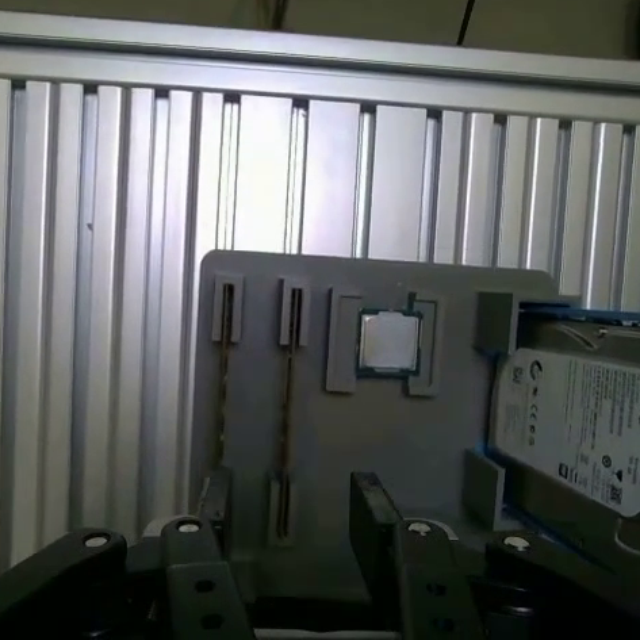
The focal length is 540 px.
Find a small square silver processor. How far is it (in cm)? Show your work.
Location: (390, 332)
Edge pixels: (387, 374), (391, 312)
Size in pixels = sqrt((391 - 387)**2 + (374 - 312)**2) = 62 px
Real size ~ 3.4 cm
Depth = focal length * real size / size in pixels = 540 * 3.4 / 62 = 29.6 cm
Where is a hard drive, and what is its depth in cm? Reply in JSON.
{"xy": [587, 406], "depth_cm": 22.8}
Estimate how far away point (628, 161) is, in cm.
31.8
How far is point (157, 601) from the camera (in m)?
0.105
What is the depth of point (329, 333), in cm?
29.5
